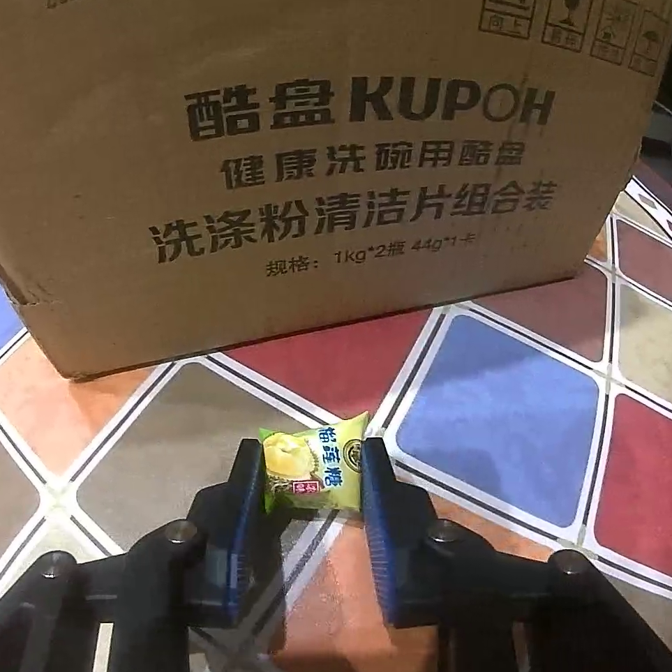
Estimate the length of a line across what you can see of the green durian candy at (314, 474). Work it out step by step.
Physical size ≈ 2.3 cm
Endpoints: (314, 428), (314, 509)
Apparent size = 509 - 428 = 81 px
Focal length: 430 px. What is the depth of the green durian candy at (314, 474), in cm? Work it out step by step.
Distance = focal length × physical size / apparent size = 430 × 2.3 / 81 = 12.2 cm
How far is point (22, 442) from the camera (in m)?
0.131
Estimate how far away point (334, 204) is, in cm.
11.4
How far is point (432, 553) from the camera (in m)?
0.074
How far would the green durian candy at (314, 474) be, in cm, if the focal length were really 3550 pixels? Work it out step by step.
Distance = focal length × physical size / apparent size = 3550 × 2.3 / 81 = 100.8 cm
